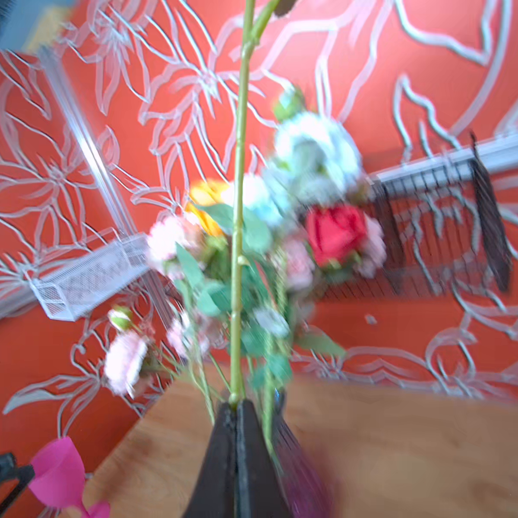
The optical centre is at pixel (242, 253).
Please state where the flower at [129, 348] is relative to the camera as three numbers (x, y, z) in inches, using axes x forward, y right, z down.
[14.6, -5.3, 4.6]
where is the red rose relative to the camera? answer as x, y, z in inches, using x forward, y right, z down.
[10.0, 3.5, -0.8]
